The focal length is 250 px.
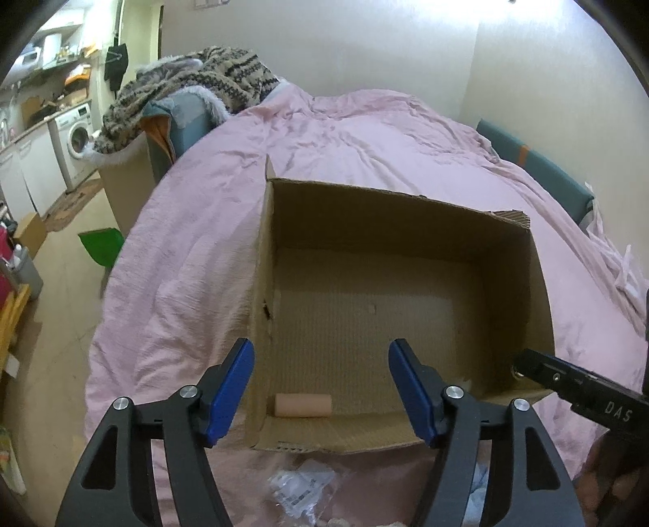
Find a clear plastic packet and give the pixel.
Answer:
[299, 486]

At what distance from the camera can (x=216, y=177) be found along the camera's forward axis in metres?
0.40

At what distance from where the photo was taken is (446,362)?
0.24 meters

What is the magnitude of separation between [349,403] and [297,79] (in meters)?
1.67

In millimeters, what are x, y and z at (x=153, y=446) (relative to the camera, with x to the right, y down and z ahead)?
(-155, 158, 151)

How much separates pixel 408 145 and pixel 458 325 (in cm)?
90.3

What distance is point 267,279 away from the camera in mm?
196

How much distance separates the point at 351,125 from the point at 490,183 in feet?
2.10

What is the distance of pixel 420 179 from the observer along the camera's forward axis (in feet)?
2.00

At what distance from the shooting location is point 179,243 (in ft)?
1.00

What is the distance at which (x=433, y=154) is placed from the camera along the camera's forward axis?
2.939 ft

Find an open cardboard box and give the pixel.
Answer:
[540,283]

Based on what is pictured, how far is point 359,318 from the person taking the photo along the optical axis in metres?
0.25

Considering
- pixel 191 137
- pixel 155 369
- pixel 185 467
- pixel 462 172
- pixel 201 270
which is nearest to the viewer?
pixel 185 467

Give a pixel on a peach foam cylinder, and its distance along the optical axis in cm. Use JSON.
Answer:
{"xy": [302, 405], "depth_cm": 20.2}

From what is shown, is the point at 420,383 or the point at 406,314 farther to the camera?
the point at 406,314

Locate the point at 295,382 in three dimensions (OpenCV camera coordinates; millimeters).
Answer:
(-24, 101, 220)

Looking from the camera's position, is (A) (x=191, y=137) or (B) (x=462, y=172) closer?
(A) (x=191, y=137)

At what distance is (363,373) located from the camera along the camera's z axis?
0.23 meters

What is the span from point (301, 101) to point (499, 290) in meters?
1.26
